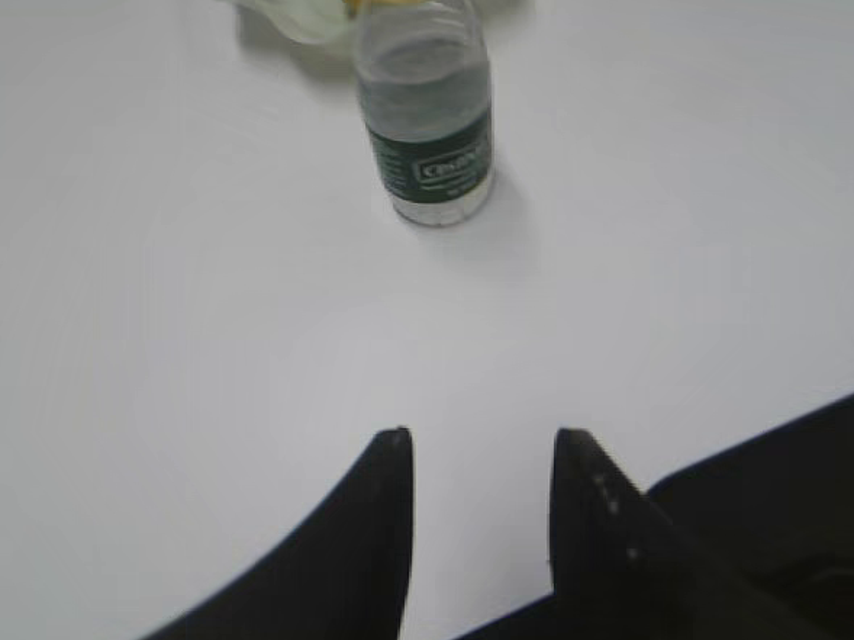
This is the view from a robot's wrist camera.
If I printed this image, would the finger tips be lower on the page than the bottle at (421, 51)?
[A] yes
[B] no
A

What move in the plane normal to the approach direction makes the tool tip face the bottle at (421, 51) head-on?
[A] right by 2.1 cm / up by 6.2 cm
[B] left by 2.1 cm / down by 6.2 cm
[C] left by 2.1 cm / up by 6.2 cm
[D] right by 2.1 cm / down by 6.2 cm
C

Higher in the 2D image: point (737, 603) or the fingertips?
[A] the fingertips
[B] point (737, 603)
A

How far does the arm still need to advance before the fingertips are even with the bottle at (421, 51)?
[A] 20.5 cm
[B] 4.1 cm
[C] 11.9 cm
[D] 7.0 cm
A

